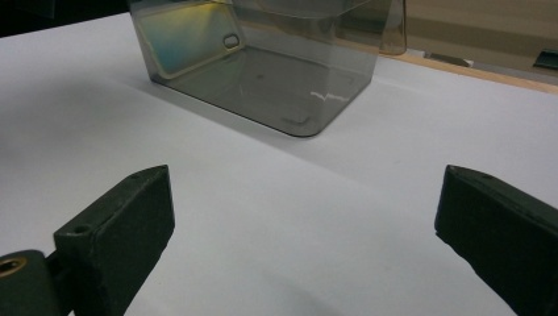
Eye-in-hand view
| farther from camera (the spot at <490, 105> vs the box seen at <263, 59>) | spot at <490, 105> |
| the spot at <374, 242> depth (from camera) (centimeters) | 17.0 |
| depth of the spot at <266, 174> (centimeters) | 21.6 |
| the spot at <525, 99> z distance from camera (centimeters) | 31.2 |
| d_depth(the spot at <194, 149>, the spot at <537, 279>) (centimeters) | 17.5 |
